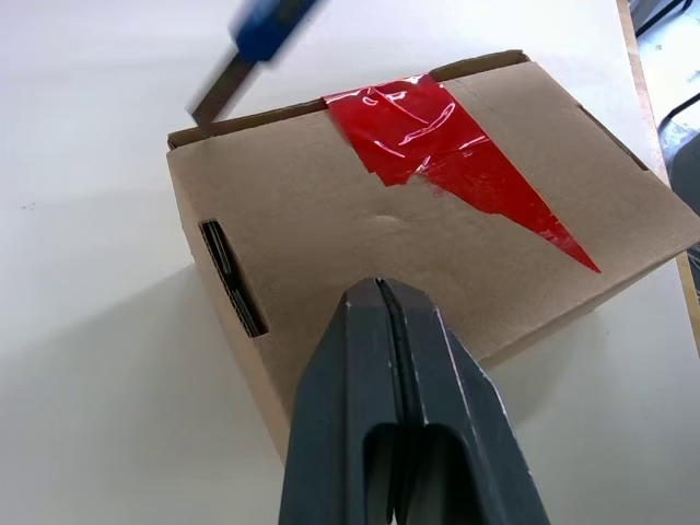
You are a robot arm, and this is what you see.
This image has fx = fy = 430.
Compared to the spot at column 269, row 203, how much farther from the lens is the spot at column 165, row 276, in millimeters?
38 millimetres
What is the distance between the camera and the red tape at pixel column 438, row 143, in millimeters?
131 millimetres
I want to know how far the spot at column 628, row 162 is from the red tape at pixel column 438, row 143. Give it in millimeters.
64 millimetres
distance from camera to the spot at column 628, row 162, in millimeters?
138 millimetres
